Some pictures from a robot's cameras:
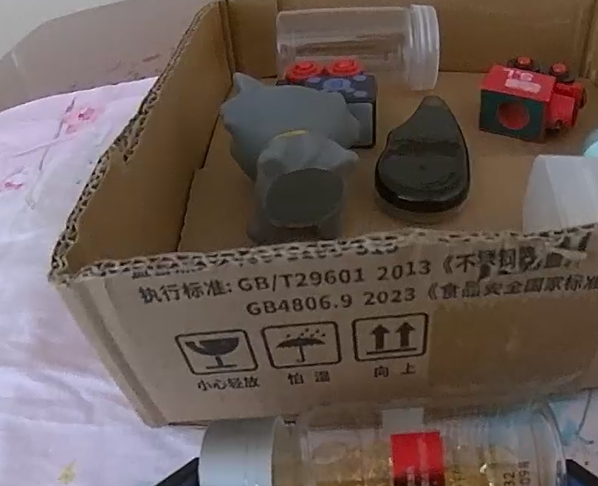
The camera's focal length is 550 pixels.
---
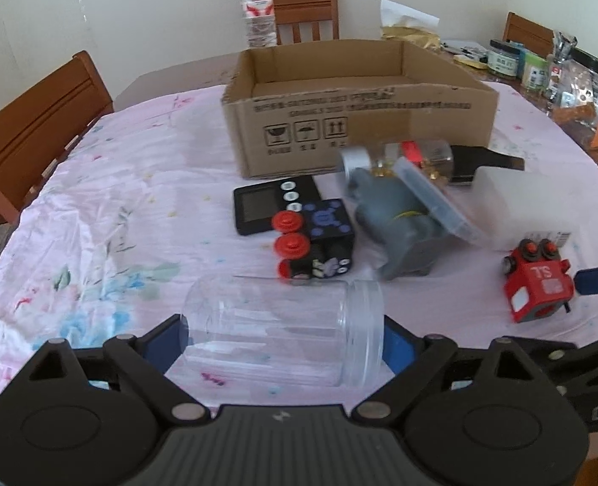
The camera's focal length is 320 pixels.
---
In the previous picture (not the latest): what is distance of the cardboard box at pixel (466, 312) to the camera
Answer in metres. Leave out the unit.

0.136

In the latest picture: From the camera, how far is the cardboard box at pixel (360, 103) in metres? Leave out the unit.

0.227

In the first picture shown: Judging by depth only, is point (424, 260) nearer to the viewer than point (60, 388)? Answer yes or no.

yes

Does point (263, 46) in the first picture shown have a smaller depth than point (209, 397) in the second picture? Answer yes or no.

no

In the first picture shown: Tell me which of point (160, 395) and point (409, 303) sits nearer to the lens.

point (409, 303)

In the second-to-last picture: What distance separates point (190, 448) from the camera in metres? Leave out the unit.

0.171

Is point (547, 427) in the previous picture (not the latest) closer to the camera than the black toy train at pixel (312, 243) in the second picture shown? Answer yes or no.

yes

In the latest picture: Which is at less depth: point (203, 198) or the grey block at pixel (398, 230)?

grey block at pixel (398, 230)

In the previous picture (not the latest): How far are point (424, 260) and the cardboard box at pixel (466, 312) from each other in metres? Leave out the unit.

0.023

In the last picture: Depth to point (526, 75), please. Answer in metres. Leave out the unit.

0.449

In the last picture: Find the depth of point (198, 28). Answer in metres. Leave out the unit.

1.064

